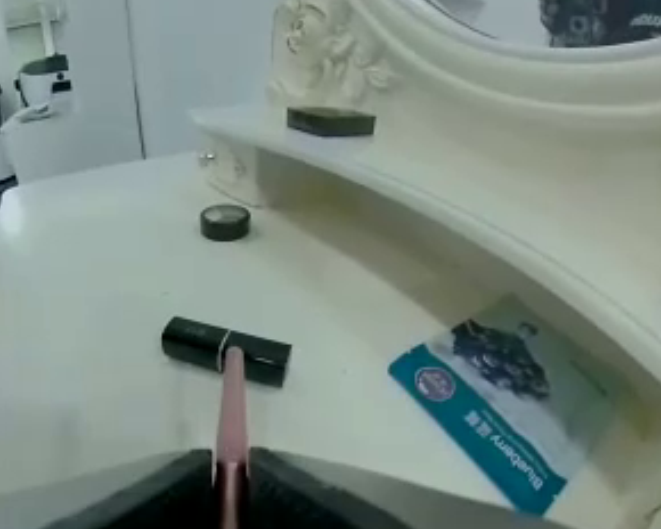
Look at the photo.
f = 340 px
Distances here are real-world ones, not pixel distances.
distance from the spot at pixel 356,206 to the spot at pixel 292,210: 71 millimetres
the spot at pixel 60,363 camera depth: 159 millimetres
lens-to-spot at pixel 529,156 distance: 251 millimetres
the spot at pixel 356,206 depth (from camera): 388 millimetres
